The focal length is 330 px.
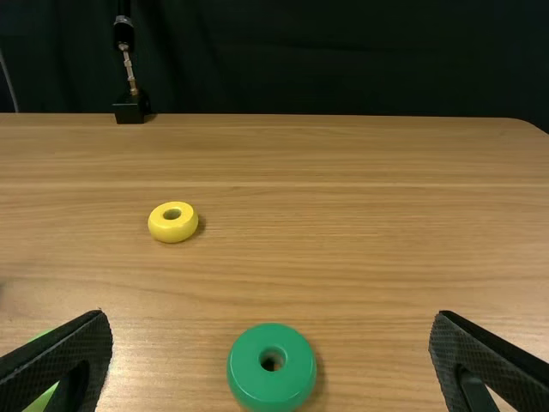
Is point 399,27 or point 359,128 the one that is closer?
point 359,128

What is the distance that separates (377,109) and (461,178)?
303mm

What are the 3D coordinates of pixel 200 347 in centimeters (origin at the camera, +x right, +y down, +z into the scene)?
(-5.0, 10.2, 24.1)

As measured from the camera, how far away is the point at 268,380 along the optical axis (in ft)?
0.664

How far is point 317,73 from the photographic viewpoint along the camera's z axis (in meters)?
0.654

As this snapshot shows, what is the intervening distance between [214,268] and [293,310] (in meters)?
0.083

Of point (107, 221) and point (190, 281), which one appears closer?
point (190, 281)

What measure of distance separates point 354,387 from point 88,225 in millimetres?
298

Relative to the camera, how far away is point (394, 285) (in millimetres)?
289

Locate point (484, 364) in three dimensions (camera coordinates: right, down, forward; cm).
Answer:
(4.6, 3.4, 7.0)

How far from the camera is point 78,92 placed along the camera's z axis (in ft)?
2.291

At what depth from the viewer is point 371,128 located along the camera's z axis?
0.557 metres

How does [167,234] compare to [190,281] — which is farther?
[167,234]

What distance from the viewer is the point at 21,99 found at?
716 millimetres

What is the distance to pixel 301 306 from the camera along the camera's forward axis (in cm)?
27.1

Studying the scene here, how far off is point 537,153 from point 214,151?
0.482 metres

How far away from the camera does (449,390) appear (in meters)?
0.084
